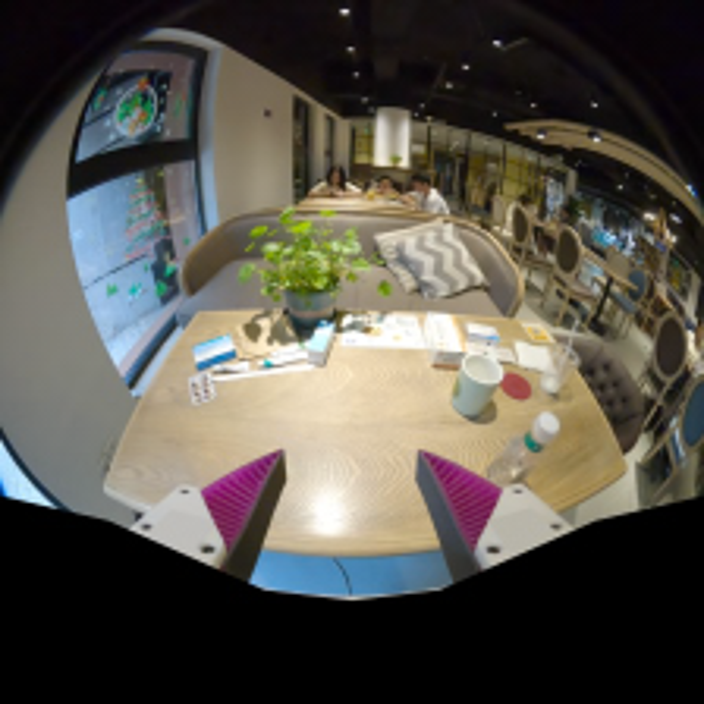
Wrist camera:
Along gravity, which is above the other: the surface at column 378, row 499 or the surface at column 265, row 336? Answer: The surface at column 265, row 336
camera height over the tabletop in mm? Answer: About 416 mm
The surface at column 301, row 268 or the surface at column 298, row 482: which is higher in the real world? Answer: The surface at column 301, row 268
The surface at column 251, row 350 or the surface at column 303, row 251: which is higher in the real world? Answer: The surface at column 303, row 251
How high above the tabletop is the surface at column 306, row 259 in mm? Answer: About 190 mm
